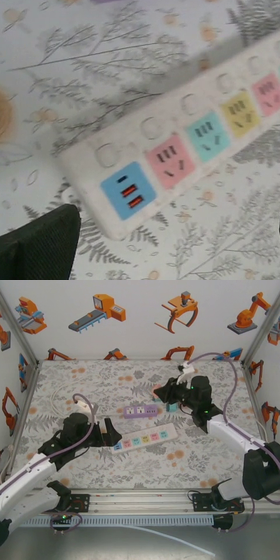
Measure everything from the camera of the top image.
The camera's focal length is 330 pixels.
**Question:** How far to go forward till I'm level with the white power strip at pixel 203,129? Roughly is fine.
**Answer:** 13 centimeters.

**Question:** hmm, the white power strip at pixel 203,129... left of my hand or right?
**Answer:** Right.

